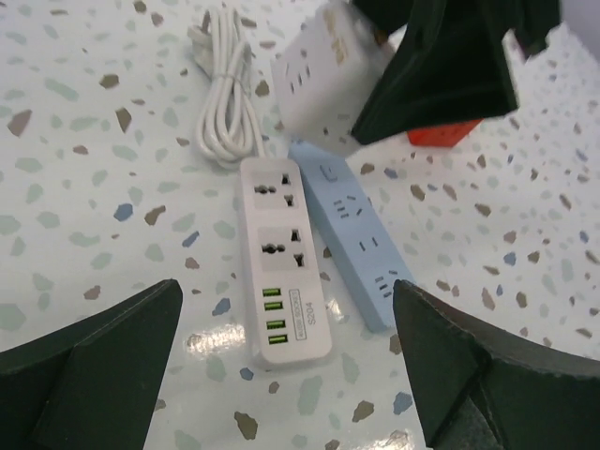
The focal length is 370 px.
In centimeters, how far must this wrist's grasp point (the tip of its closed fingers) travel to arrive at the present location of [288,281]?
10.7

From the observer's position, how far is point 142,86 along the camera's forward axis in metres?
0.334

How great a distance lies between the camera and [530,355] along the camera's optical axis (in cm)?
7.4

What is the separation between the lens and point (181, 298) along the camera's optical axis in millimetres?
151

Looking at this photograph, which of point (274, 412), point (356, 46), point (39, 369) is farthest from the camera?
point (274, 412)

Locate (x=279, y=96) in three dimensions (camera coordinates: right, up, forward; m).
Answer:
(-0.015, 0.075, 0.207)

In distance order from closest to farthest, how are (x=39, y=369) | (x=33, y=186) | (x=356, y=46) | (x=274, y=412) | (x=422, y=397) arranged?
(x=39, y=369) < (x=422, y=397) < (x=356, y=46) < (x=274, y=412) < (x=33, y=186)

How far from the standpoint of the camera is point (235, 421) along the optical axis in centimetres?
23.4

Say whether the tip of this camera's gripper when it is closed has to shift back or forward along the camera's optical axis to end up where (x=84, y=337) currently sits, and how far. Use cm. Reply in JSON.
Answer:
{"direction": "back", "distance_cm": 6.1}

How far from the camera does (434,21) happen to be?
0.125m

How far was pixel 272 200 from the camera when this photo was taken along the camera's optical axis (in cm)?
28.2

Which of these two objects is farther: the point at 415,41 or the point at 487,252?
the point at 487,252

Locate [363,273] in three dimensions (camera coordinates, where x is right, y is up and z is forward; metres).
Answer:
(0.044, -0.034, 0.278)

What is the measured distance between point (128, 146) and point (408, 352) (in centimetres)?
27.6

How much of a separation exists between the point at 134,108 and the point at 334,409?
29.6 centimetres

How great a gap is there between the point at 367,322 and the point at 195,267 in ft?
0.454

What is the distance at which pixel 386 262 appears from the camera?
0.288 m

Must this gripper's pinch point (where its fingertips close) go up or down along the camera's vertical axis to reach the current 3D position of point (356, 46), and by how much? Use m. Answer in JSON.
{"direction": "up", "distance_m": 0.110}

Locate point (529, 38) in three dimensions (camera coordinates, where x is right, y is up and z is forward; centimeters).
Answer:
(9.7, 8.2, 15.7)

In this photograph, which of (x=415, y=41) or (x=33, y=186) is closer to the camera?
(x=415, y=41)

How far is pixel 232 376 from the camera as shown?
0.804 ft

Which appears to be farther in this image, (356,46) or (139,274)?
(139,274)

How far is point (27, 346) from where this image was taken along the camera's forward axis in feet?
0.273

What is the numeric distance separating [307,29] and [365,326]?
0.212m

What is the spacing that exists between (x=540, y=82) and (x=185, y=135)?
525 millimetres

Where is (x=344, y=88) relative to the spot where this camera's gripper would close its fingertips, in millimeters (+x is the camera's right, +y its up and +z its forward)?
(27, 93, 31)

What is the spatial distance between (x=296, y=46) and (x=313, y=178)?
4.68 inches
